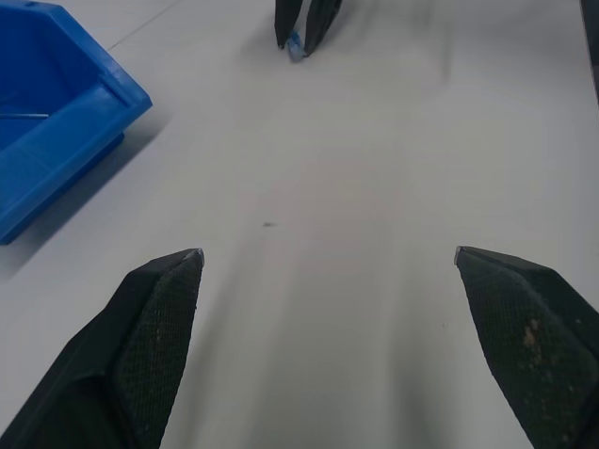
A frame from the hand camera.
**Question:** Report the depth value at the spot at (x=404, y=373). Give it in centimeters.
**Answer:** 14.0 centimeters

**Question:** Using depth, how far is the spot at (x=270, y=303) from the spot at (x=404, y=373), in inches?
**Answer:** 2.4 inches

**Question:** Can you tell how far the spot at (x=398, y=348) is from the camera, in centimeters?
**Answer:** 14.6 centimeters

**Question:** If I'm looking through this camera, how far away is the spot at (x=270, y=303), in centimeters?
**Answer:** 16.5 centimeters

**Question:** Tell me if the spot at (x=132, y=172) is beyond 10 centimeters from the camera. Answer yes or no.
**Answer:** yes

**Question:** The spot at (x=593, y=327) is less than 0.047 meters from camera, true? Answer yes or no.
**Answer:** no

